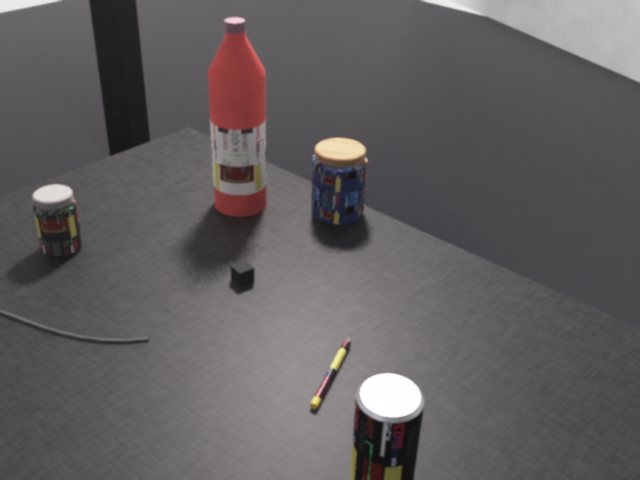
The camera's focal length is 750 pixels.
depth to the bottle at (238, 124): 115.7 centimeters.
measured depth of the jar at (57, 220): 108.9 centimeters.
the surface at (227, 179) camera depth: 121.0 centimeters.
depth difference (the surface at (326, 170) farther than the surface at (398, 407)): 46.2 centimeters.
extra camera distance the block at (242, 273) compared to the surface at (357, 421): 33.4 centimeters.
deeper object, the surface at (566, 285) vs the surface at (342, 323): The surface at (566, 285).
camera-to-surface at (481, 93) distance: 420.4 centimeters.
